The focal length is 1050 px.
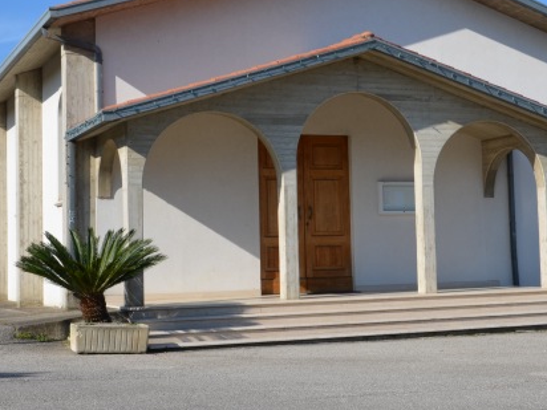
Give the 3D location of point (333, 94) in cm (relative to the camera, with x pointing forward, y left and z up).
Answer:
(1470, -85, 155)

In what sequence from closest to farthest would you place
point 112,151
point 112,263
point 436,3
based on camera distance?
point 112,263 < point 112,151 < point 436,3

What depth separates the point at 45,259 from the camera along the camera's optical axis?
41.9 feet

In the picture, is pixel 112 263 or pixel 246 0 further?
pixel 246 0

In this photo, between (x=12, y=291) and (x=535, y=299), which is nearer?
(x=535, y=299)

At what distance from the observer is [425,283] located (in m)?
15.0

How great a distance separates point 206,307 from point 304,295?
314 cm

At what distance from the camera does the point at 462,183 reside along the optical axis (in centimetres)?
1787

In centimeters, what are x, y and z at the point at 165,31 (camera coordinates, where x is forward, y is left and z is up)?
(1597, 165, 265)

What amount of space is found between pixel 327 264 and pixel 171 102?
4.89 meters

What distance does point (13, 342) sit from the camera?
1346 centimetres

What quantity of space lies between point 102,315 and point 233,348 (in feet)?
5.40

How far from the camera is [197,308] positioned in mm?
13452

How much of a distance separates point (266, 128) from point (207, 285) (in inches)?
124

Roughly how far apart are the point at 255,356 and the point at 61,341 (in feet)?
9.84

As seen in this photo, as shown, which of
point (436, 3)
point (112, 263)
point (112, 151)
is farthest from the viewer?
point (436, 3)

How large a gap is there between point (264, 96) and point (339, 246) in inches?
149

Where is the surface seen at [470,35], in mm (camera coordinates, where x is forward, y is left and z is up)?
(17969, -3404, 2933)

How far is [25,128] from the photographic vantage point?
742 inches

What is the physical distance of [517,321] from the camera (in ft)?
49.4

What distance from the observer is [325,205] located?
56.4ft

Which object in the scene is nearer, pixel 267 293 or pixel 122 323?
pixel 122 323

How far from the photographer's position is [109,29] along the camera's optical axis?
1562cm
